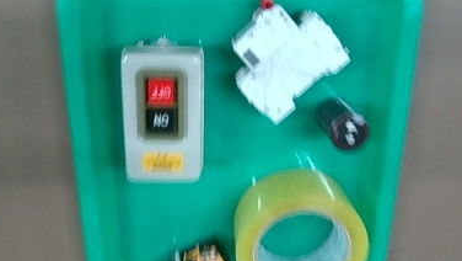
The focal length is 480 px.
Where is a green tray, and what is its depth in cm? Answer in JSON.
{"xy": [90, 170], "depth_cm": 38.3}
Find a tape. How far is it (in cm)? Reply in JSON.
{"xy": [304, 252], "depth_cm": 45.2}
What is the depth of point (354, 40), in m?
0.38
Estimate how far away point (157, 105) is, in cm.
33.9
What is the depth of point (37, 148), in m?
0.40
